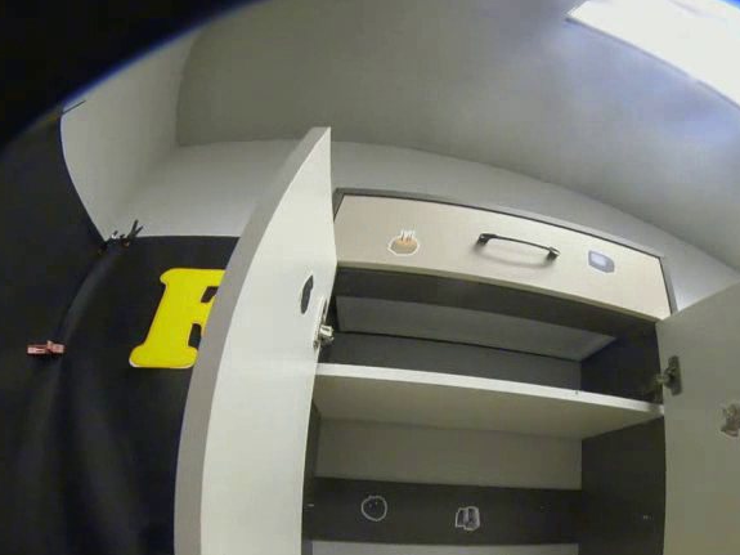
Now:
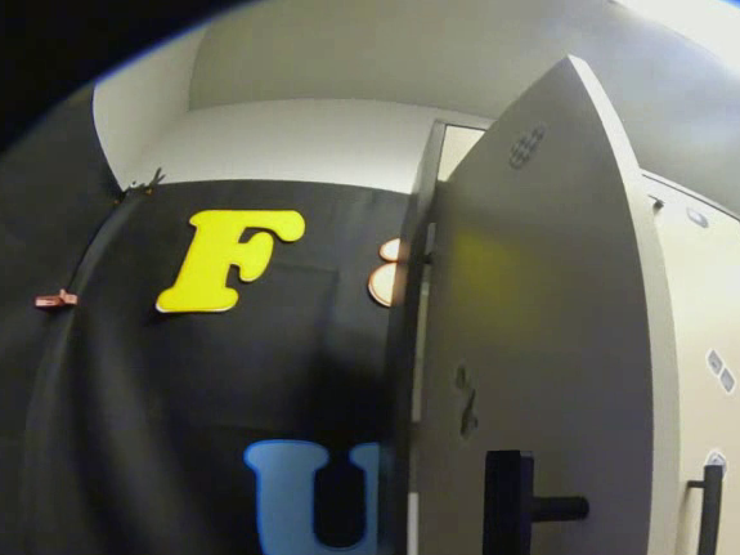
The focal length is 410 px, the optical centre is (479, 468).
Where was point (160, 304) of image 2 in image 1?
[132, 359]
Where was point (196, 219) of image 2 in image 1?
[166, 276]
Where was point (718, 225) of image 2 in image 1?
[628, 267]
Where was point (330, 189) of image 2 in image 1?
hidden
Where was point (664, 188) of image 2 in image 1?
[562, 233]
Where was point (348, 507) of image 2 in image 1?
hidden
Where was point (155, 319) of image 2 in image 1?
[129, 373]
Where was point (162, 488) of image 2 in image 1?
[131, 521]
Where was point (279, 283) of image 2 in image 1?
hidden
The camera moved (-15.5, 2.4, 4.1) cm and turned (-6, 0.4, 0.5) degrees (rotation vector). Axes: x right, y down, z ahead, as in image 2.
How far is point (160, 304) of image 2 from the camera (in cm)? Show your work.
In image 1: (132, 359)
Lens distortion: too large to triangulate
Depth ≈ 58.7 cm
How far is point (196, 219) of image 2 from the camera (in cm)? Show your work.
In image 1: (166, 276)
Lens distortion: too large to triangulate
Depth ≈ 60.1 cm
